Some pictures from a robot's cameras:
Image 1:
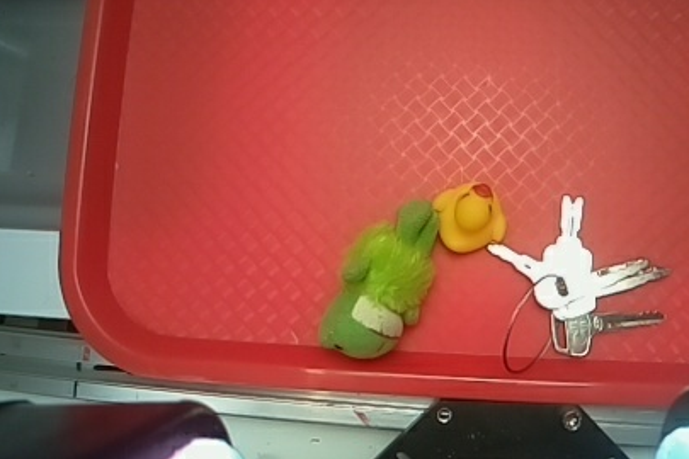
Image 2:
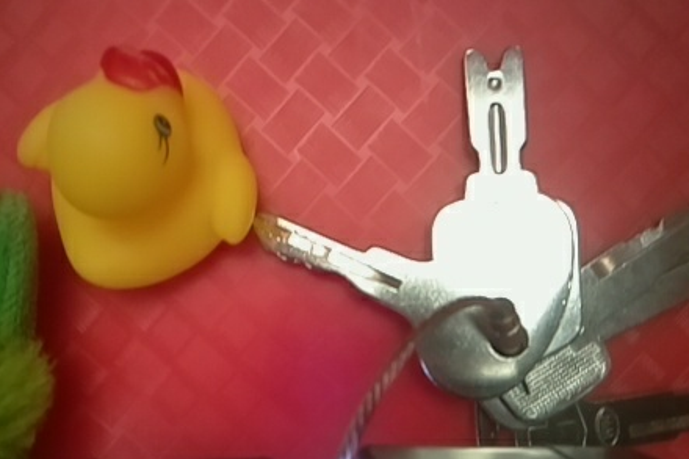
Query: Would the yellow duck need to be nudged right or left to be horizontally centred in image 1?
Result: left
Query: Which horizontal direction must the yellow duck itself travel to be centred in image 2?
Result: right
